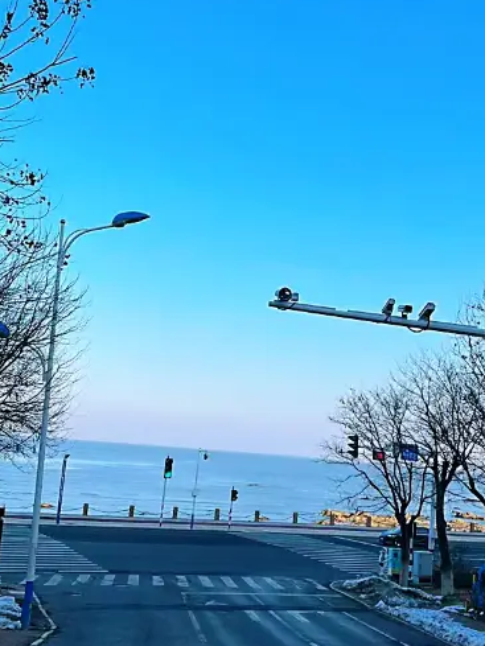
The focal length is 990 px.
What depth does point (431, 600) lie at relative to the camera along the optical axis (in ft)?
125

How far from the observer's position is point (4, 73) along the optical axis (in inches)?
411

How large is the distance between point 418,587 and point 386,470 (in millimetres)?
5218

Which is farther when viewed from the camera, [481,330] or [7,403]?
[7,403]

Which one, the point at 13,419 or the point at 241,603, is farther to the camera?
the point at 241,603

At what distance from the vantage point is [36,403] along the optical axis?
27.1 m

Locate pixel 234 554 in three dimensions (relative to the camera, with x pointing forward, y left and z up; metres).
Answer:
(54.00, 0.41, -12.33)

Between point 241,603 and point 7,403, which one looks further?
point 241,603

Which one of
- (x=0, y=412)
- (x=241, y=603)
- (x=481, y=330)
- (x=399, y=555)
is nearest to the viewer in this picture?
(x=481, y=330)

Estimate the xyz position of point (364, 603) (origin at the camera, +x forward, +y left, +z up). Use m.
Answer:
(38.36, -4.62, -10.59)

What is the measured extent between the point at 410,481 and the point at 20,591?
16.2 meters

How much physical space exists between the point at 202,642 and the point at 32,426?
7398mm

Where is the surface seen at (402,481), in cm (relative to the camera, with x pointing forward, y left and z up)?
(4294, -686, -677)

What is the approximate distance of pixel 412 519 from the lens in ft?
138

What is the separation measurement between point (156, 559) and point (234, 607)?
16.0 meters

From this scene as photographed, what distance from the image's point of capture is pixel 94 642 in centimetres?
2350

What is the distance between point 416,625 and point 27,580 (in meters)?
13.8

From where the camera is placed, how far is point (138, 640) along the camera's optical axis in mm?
24602

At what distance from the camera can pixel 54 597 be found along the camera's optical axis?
35033 mm

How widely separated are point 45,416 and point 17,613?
604 cm

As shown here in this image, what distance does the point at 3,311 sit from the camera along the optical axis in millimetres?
23586

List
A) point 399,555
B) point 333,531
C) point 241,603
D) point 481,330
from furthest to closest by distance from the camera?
1. point 333,531
2. point 399,555
3. point 241,603
4. point 481,330

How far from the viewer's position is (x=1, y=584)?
121 ft
